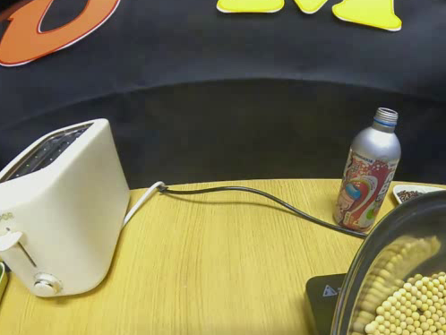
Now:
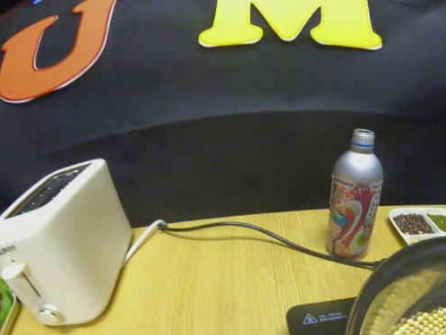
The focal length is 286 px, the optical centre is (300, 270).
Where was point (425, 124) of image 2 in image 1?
[433, 105]
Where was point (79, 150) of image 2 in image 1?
[77, 108]
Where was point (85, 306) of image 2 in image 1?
[84, 275]
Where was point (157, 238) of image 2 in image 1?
[157, 200]
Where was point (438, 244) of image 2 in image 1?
moved
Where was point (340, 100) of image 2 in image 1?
[354, 75]
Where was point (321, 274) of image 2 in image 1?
[330, 244]
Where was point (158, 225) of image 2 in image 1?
[158, 187]
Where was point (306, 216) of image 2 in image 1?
[312, 184]
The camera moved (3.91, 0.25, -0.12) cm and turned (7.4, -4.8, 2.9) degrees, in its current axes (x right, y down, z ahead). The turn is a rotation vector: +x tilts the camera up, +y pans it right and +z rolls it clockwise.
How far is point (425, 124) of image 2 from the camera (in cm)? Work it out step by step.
Same point in image 1: (433, 105)
Lens distortion: too large to triangulate
Estimated depth ≈ 49.7 cm
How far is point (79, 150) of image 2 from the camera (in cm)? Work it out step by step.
Same point in image 1: (77, 108)
Lens distortion: too large to triangulate
Estimated depth ≈ 36.2 cm
